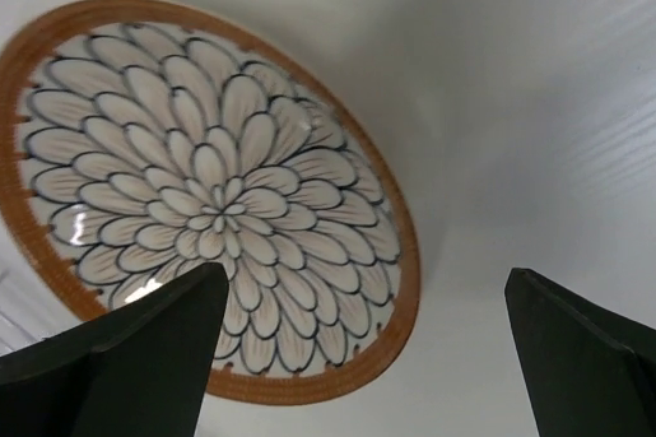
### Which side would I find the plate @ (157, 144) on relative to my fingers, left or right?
That's left.

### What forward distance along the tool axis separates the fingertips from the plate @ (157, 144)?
About 0.093 meters.

